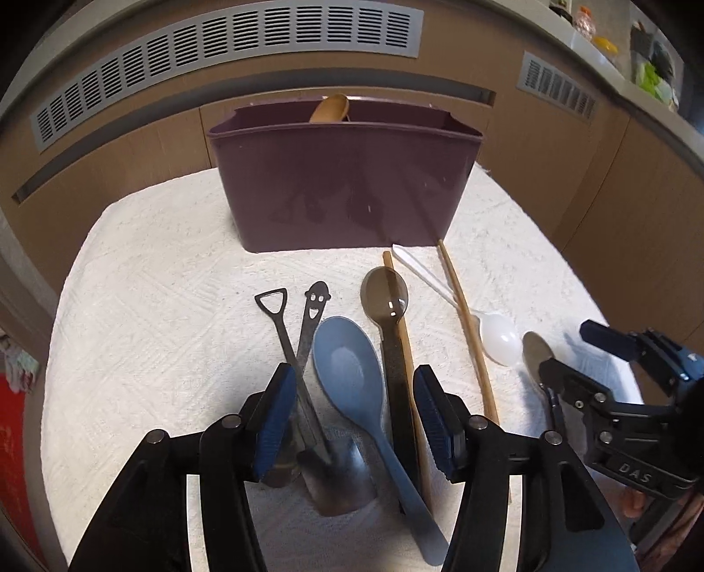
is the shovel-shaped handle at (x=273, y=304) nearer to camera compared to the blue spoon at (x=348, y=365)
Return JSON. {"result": false}
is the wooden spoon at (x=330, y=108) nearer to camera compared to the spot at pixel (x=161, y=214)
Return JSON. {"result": true}
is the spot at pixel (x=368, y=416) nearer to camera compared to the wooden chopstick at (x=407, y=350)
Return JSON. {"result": true}
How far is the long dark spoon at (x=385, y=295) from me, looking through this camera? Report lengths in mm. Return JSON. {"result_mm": 188}
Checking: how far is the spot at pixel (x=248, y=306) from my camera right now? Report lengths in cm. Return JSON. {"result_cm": 17.7}
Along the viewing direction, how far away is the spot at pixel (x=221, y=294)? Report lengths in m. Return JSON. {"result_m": 0.181}
